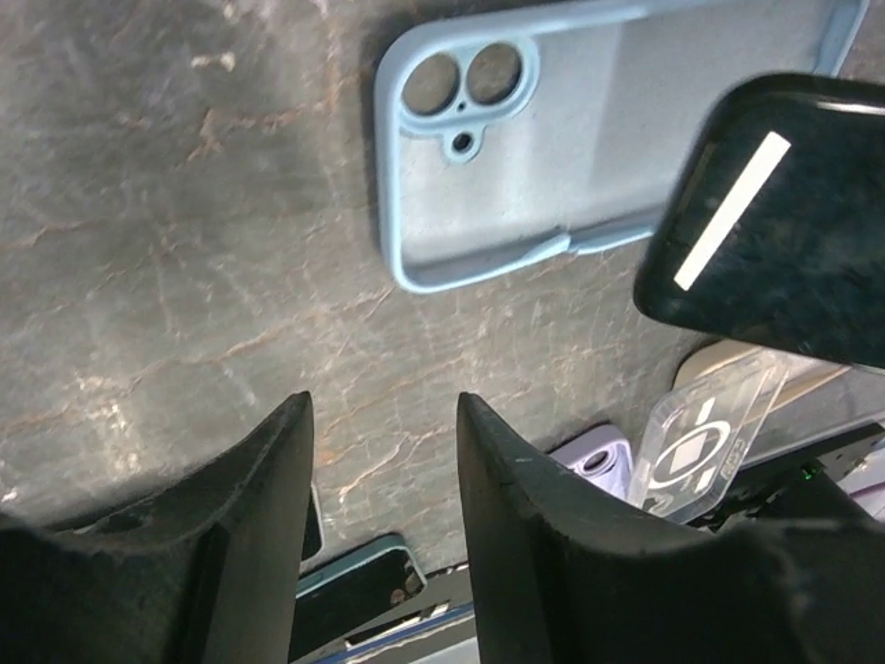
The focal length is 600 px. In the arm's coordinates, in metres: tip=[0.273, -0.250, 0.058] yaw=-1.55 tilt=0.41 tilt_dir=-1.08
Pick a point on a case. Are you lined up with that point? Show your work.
Case: at (527, 176)
Going straight down, the gripper lands at: (326, 297)
Error right in the picture ≈ 0.066 m
Error up in the picture ≈ 0.030 m
Picture right, in the arm's axes = (cos(yaw), sin(yaw)) = (cos(-1.55), sin(-1.55)) = (0.021, -1.000)
Picture up, in the arm's axes = (-sin(yaw), cos(yaw)) = (1.000, 0.021)
Move = error right · picture right + error up · picture up = 0.066 · (0.021, -1.000) + 0.030 · (1.000, 0.021) = (0.031, -0.065) m
Goal = tip + move = (0.273, -0.250) + (0.031, -0.065) = (0.304, -0.315) m
Distance to move = √(0.031² + (-0.065)²) = 0.072 m
Lined up (within 0.02 m)? 0.072 ≥ 0.02, so no
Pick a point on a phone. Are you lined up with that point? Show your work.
Phone: at (808, 249)
Going straight down, the gripper lands at: (326, 297)
Error right in the picture ≈ 0.092 m
Error up in the picture ≈ 0.040 m
Picture right, in the arm's axes = (cos(yaw), sin(yaw)) = (cos(-1.55), sin(-1.55)) = (0.021, -1.000)
Picture up, in the arm's axes = (-sin(yaw), cos(yaw)) = (1.000, 0.021)
Move = error right · picture right + error up · picture up = 0.092 · (0.021, -1.000) + 0.040 · (1.000, 0.021) = (0.042, -0.091) m
Goal = tip + move = (0.273, -0.250) + (0.042, -0.091) = (0.315, -0.341) m
Distance to move = √(0.042² + (-0.091)²) = 0.100 m
Lined up (within 0.02 m)? 0.100 ≥ 0.02, so no
